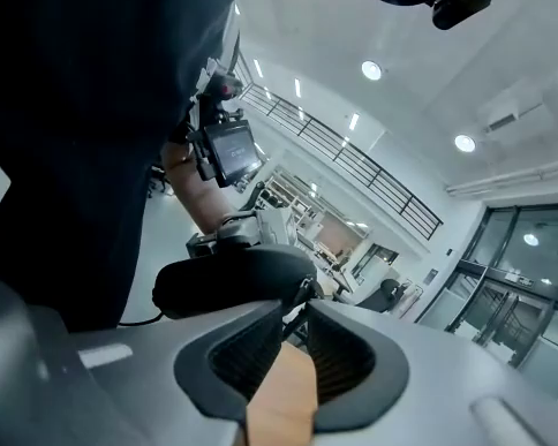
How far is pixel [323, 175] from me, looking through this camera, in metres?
approximately 4.490m
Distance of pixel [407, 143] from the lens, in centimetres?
approximately 399.6cm
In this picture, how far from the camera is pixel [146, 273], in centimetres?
approximately 149.5cm
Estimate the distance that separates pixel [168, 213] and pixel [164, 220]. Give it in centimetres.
approximately 23.7cm
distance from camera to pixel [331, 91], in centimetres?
approximately 437.8cm
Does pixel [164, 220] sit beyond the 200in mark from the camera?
no
